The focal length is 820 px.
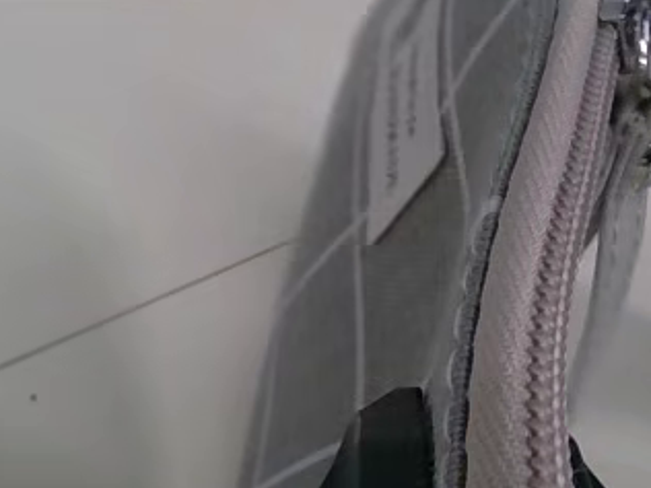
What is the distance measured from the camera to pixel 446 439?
68 millimetres

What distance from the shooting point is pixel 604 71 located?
92 millimetres

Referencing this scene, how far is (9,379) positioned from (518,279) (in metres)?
0.170

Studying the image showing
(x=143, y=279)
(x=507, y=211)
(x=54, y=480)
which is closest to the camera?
(x=507, y=211)

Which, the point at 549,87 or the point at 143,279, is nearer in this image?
the point at 549,87

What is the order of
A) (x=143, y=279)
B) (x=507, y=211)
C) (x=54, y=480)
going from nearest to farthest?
1. (x=507, y=211)
2. (x=54, y=480)
3. (x=143, y=279)

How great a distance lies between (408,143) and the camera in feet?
0.470

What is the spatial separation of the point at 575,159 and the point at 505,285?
19mm

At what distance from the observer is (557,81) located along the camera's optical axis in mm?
89

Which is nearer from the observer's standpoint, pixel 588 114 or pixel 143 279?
pixel 588 114

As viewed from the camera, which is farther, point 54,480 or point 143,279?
point 143,279

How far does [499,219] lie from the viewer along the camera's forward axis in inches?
3.06

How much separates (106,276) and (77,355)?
37mm

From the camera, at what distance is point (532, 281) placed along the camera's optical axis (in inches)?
2.78

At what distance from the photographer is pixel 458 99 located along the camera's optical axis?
13.3 cm

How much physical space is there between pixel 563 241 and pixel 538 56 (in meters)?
0.032

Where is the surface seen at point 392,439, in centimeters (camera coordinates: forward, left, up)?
(7.5, -0.6, -1.8)

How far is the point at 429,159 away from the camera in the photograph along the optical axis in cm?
13.5

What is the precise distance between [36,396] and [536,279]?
0.540 feet

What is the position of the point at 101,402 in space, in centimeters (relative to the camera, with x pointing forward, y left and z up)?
(20.6, 5.6, -4.0)

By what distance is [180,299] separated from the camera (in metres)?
0.247

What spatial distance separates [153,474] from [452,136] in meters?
0.109

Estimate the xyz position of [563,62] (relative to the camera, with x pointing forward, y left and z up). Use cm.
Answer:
(9.1, -2.6, 2.0)
